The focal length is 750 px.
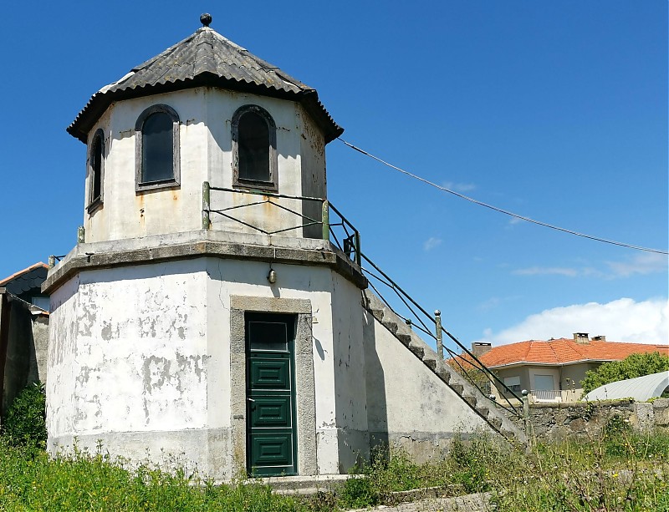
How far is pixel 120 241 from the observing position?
12195mm

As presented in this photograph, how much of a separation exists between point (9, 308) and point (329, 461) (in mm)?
7112

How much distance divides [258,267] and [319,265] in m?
1.06

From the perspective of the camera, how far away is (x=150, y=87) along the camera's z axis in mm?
12953

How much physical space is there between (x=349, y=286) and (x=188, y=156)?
3.63 m

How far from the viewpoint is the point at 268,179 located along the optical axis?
13.2 m

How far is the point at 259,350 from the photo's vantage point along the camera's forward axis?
470 inches

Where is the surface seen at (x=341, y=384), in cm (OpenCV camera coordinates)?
(12, 213, 1243)

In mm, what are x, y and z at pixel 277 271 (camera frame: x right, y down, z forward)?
(-925, 257, 12148)

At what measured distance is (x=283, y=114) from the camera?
533 inches

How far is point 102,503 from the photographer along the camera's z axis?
815 cm

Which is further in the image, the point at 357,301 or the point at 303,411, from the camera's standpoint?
the point at 357,301

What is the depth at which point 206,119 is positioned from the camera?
12.9 m

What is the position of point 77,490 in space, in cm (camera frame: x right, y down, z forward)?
(-297, 271, 867)

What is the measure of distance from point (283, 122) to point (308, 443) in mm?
5668

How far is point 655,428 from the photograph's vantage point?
1881 centimetres

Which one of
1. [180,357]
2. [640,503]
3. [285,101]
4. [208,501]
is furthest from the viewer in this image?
[285,101]

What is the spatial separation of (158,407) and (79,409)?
57.1 inches

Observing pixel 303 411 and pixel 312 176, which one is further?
pixel 312 176

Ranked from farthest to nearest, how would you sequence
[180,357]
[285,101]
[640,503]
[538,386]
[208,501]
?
[538,386] → [285,101] → [180,357] → [208,501] → [640,503]

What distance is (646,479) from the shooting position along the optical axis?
7.59 metres

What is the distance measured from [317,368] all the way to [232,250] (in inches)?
91.7
